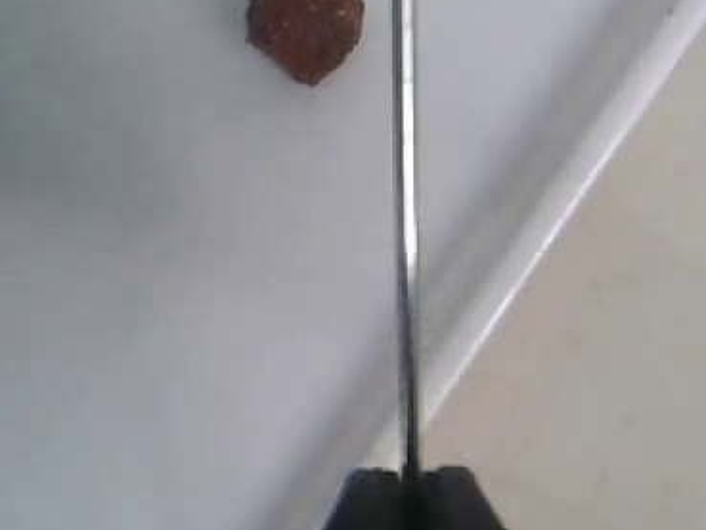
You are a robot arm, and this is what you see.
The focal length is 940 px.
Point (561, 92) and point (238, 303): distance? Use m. Approximately 0.081 m.
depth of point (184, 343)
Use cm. Approximately 21.0 cm.
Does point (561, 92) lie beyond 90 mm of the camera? Yes.
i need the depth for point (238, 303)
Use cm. Approximately 20.6 cm.
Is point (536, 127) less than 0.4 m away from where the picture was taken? Yes.
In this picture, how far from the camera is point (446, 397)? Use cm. Approximately 18.1 cm.
